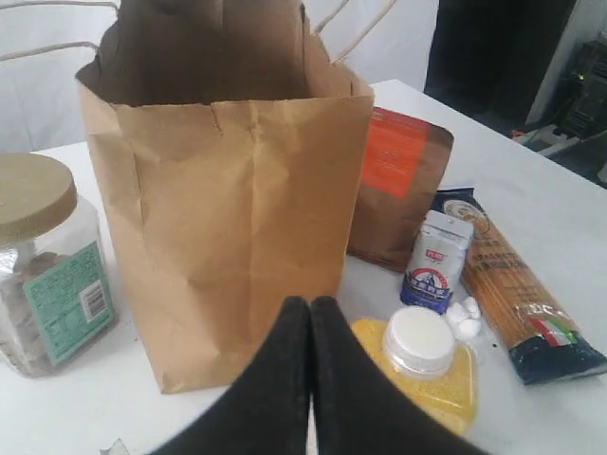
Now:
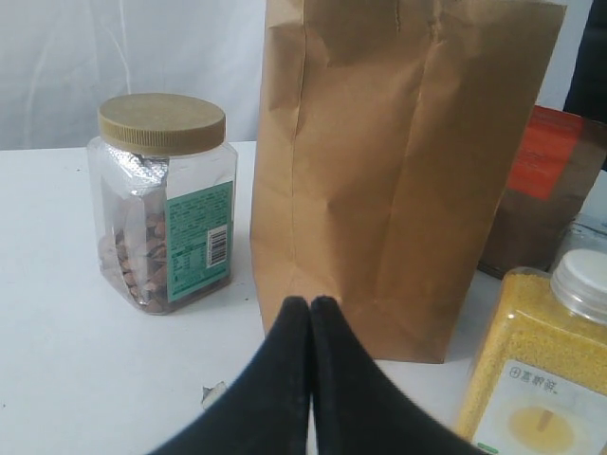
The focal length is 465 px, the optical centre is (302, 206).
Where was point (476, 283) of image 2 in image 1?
[354, 272]
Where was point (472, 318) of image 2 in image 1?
[349, 312]
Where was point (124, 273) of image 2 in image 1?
[0, 344]
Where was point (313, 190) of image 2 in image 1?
[171, 268]
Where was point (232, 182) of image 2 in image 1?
[96, 241]
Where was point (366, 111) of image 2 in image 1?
[207, 202]
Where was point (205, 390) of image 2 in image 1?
[102, 451]
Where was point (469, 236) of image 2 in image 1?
[324, 278]
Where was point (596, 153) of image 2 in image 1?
[441, 152]
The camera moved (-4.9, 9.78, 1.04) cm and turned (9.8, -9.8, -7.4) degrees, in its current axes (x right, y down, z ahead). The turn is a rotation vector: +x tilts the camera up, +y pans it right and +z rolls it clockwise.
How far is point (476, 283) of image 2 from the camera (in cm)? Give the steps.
Match in image 1: (354, 272)
Lens distortion: small
Corrected for the turn = (354, 272) rotated by (-9.8, 9.8, 7.4) degrees = (426, 372)
Shift in y = 372 - 283 = 89 px
Pixels from centre = 372 - 206 = 166 px
Depth = (focal length * move down - pixels from centre * move ahead) / shift = (465 * 9.78 - 166 * 1.04) / 89 = (4547.7 - 172.64) / 89 = 4375.06 / 89 = 49.2 cm
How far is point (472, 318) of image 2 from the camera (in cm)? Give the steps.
Match in image 1: (349, 312)
Lens distortion: small
Corrected for the turn = (349, 312) rotated by (-9.8, 9.8, 7.4) degrees = (416, 416)
Shift in y = 416 - 318 = 98 px
Pixels from centre = 416 - 206 = 210 px
Depth = (focal length * move down - pixels from centre * move ahead) / shift = (465 * 9.78 - 210 * 1.04) / 98 = (4547.7 - 218.4) / 98 = 4329.3 / 98 = 44.2 cm
